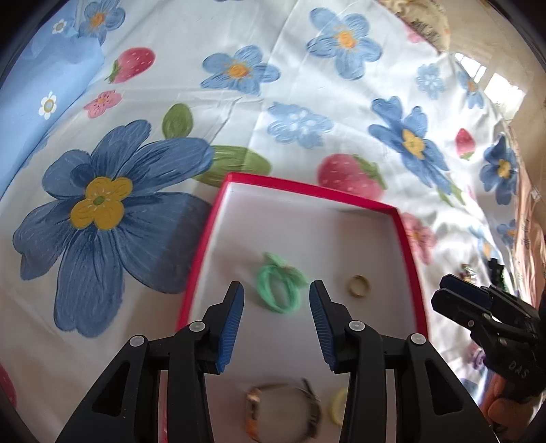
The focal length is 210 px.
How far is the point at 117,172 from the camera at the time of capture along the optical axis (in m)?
0.190

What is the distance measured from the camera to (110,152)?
0.649ft

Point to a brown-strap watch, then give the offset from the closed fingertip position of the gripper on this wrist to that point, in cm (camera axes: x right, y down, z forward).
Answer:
(283, 414), offset (0.5, 10.3, -1.4)

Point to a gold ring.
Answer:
(357, 286)

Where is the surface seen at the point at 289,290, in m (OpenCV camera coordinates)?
(0.011, 0.048, 0.173)

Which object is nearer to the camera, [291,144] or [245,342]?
[245,342]

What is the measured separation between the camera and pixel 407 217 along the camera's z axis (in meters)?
0.272

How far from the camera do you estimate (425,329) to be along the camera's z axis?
0.486ft

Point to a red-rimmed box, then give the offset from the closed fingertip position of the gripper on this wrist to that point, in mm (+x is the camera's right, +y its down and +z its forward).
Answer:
[201,245], offset (-59, -25, 28)

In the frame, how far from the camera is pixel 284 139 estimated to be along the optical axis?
0.305 m

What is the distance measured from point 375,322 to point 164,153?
11.85 inches

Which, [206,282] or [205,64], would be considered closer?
[206,282]

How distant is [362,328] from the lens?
0.239ft

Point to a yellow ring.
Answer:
(336,410)

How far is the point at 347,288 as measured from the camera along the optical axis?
191 mm

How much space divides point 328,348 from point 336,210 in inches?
7.50

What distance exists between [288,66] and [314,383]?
0.480 m

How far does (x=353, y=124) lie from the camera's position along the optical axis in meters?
0.357

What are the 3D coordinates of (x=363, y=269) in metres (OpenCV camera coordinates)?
(0.091, 0.037, 0.206)

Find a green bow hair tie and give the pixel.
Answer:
[277, 288]

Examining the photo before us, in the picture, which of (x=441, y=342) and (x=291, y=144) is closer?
(x=441, y=342)

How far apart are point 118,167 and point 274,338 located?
255 millimetres
